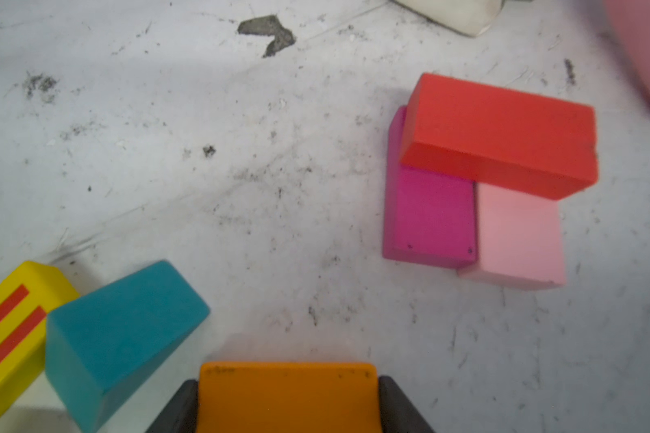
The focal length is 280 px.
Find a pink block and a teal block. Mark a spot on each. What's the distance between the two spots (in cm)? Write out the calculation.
Pink block: pixel (516, 236), depth ~ 9.9 cm
Teal block: pixel (120, 337), depth ~ 8.7 cm
Gap in the image plane ~ 13.9 cm
Depth gap = 9.9 - 8.7 = 1.2 cm
Total distance = sqrt(gap in the image plane**2 + depth gap**2) = sqrt(13.9**2 + 1.2**2) = 14.0 cm
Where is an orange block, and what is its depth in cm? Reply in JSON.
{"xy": [288, 421], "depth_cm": 8.3}
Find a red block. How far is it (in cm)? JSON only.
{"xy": [500, 135], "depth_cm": 9.5}
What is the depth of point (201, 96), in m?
0.138
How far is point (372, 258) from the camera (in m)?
0.113
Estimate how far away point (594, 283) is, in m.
0.108
